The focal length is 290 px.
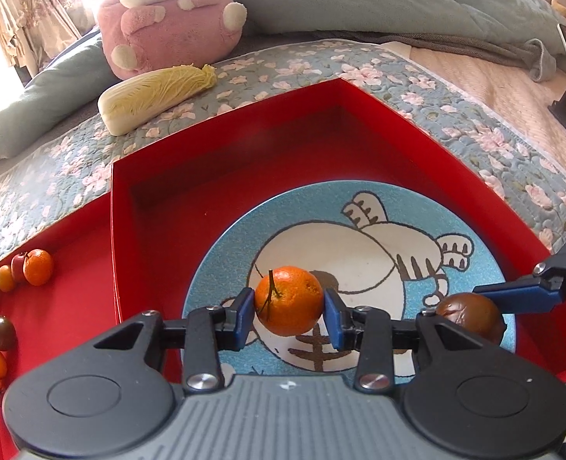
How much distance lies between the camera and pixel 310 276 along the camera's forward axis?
153mm

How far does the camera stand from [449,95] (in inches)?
13.22

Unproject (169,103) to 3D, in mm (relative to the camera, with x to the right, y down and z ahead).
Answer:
(-181, -200, 406)

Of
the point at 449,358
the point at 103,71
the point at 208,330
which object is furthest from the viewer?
the point at 103,71

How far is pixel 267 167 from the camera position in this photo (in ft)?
0.900

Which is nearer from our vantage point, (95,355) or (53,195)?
(95,355)

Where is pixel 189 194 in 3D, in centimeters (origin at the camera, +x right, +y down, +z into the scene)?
(-8.9, -3.4, 26.7)

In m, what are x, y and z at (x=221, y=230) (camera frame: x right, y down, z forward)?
(-0.051, 0.001, 0.241)

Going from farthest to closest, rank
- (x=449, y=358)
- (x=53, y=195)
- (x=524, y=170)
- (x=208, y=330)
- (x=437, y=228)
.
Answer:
1. (x=53, y=195)
2. (x=524, y=170)
3. (x=437, y=228)
4. (x=208, y=330)
5. (x=449, y=358)

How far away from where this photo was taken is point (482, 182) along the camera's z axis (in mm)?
157

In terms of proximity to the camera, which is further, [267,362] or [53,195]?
[53,195]

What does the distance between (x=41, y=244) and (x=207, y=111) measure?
11.21 inches

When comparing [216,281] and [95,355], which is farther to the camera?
[216,281]

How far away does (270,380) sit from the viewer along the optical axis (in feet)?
0.192

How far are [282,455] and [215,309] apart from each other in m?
0.081

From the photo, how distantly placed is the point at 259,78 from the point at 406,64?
246 mm

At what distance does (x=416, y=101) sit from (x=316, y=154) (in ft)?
0.580

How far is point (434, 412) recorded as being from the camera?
0.043 meters

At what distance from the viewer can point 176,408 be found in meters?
0.050

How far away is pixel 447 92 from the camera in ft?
1.118

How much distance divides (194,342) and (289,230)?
0.460 feet

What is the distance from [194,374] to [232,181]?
0.739 ft

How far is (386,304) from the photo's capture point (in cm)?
18.1
